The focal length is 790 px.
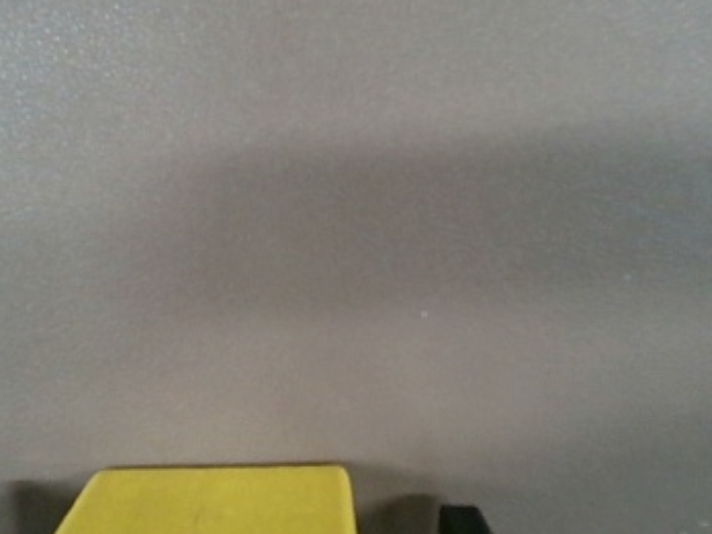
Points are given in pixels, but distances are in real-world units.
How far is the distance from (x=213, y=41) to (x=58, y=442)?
0.266ft

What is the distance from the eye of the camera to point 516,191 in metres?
0.145

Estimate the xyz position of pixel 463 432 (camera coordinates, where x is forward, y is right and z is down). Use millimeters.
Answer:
(152, 20, 31)

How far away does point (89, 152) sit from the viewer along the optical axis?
5.48 inches

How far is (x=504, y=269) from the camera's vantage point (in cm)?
14.7

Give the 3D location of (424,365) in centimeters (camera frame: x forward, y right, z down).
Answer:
(14.9, 1.2, 1.8)

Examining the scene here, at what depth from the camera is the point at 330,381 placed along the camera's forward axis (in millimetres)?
149

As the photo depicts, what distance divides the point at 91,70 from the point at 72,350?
0.052 metres

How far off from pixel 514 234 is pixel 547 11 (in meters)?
0.039

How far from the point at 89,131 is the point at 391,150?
5.5cm

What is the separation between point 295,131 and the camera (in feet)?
0.462

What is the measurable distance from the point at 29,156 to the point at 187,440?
6.1cm

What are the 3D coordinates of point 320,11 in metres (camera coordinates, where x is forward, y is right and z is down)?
(0.138, -0.006, -0.045)

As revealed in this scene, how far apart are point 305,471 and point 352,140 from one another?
0.201ft

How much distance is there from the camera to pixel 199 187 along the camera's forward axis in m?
0.141

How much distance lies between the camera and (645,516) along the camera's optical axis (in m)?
0.156

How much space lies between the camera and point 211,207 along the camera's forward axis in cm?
14.2

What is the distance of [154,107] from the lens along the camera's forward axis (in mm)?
139
